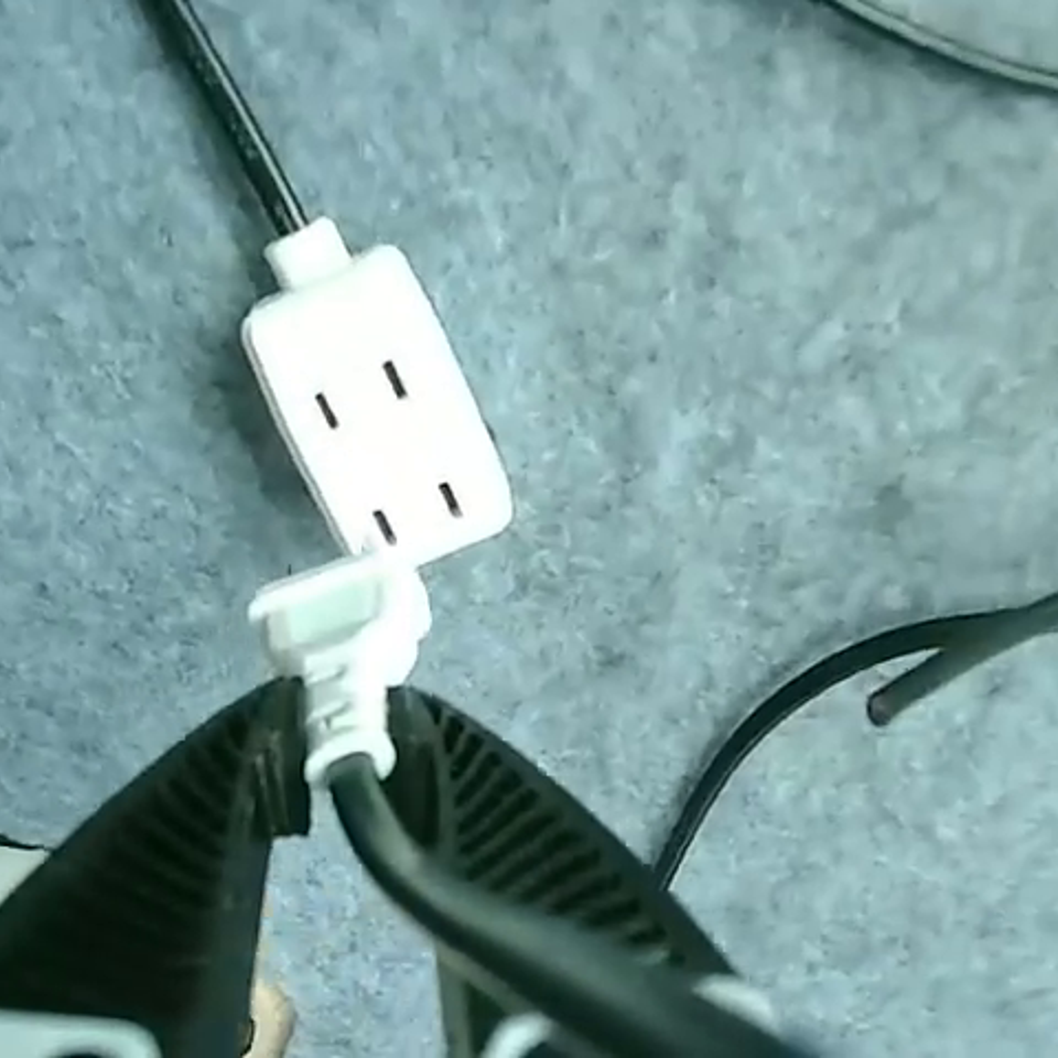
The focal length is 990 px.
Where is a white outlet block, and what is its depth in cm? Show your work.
Location: (378, 422)
Edge pixels: (295, 233), (440, 556)
Span in pixels = sqrt((440 - 295)**2 + (556 - 233)**2) = 354 px
Physical span ~ 5.7 cm
Distance = focal length * physical span / span in pixels = 990 * 5.7 / 354 = 15.9 cm
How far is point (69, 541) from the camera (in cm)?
18.7
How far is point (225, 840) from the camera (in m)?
0.10
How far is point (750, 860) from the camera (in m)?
0.22
